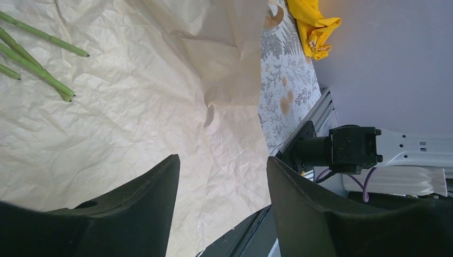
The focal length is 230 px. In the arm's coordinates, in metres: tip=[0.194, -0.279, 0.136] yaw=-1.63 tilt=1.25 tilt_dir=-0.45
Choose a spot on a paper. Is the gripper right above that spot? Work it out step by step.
Paper: pixel (165, 85)
Going straight down, the gripper lands at: (131, 165)
Error right in the image ≈ 0.030 m
Error up in the image ≈ 0.094 m
Image right, in the arm's axes = (cos(yaw), sin(yaw)) = (cos(-1.63), sin(-1.63)) = (-0.059, -0.998)
Image up, in the arm's axes = (-sin(yaw), cos(yaw)) = (0.998, -0.059)
Move = error right × image right + error up × image up = 0.030 × (-0.059, -0.998) + 0.094 × (0.998, -0.059) = (0.092, -0.035) m
New position = tip + move = (0.194, -0.279) + (0.092, -0.035) = (0.286, -0.314) m
Length of the move = √(0.092² + (-0.035)²) = 0.098 m
Lined up (within 0.02 m)? 0.098 ≥ 0.02, so no
